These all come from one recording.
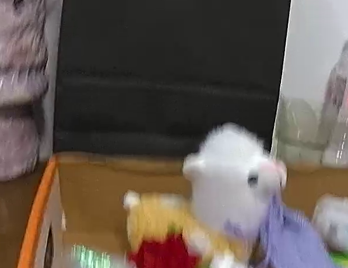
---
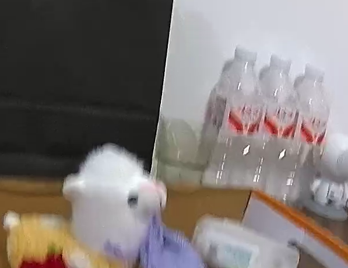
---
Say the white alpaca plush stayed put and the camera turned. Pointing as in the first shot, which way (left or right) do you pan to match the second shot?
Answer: right
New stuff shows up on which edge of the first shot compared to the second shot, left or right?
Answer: left
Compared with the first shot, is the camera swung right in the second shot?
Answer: yes
